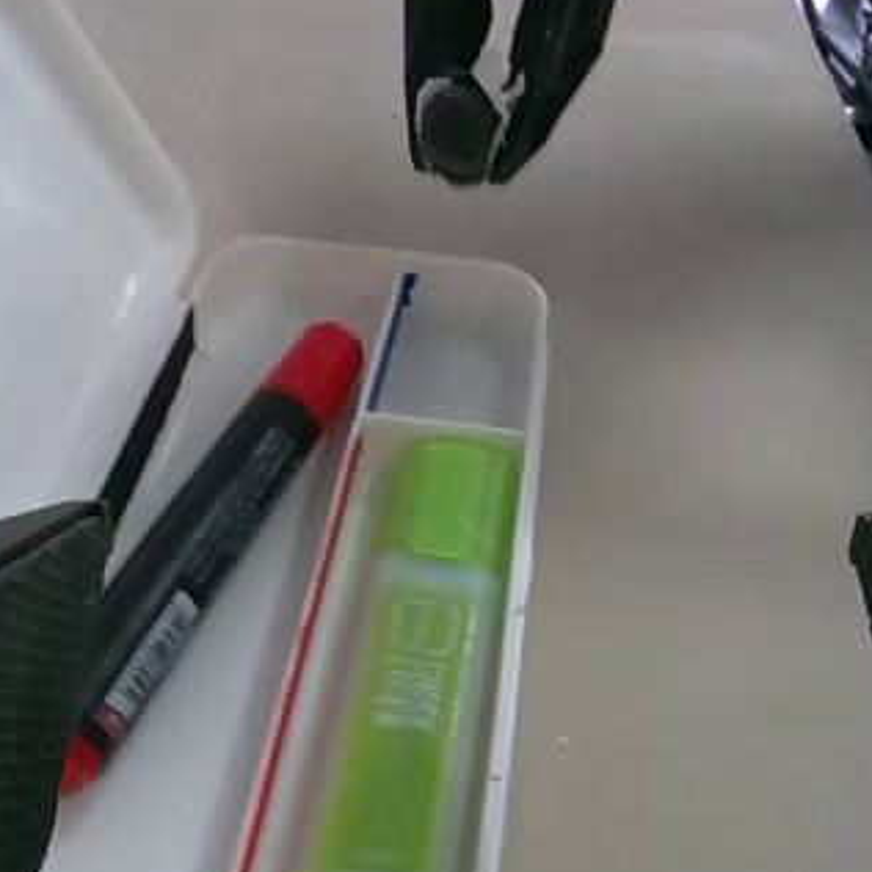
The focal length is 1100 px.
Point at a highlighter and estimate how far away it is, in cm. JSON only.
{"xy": [401, 707], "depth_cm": 19.7}
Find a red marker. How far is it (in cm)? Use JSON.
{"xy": [222, 539], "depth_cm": 21.5}
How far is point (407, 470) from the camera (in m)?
0.23
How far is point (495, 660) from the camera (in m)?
0.20
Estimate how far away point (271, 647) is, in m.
0.21
